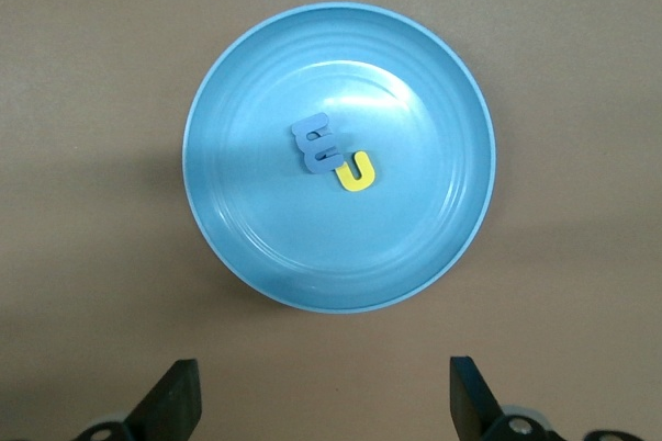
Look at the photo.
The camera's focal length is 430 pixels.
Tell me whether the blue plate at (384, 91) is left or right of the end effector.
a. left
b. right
b. right
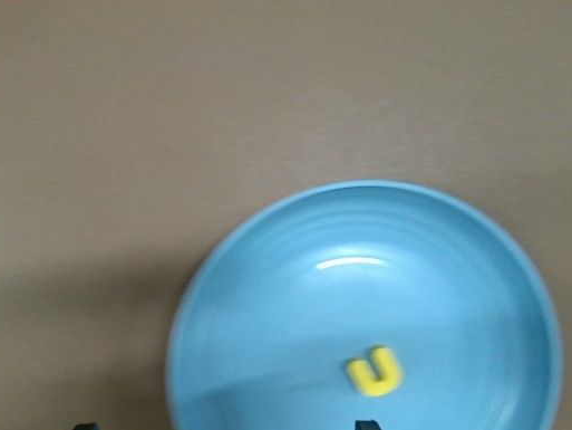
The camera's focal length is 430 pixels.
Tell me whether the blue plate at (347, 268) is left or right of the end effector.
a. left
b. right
b. right
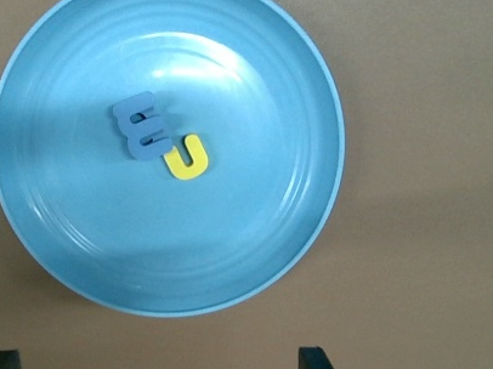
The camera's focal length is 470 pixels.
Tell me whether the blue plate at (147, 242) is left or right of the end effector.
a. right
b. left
b. left
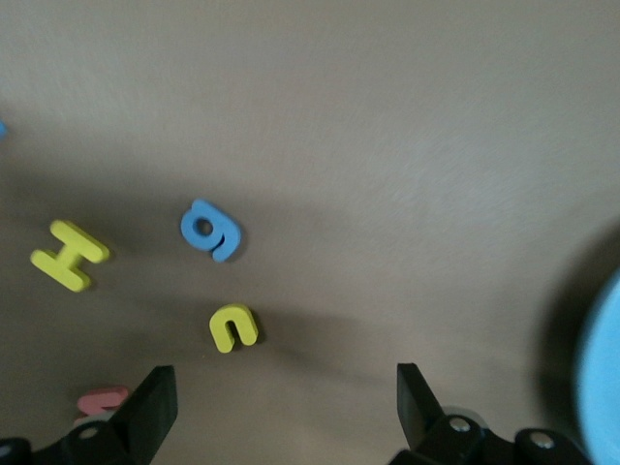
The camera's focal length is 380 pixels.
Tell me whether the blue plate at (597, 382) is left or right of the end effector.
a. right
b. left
a. right
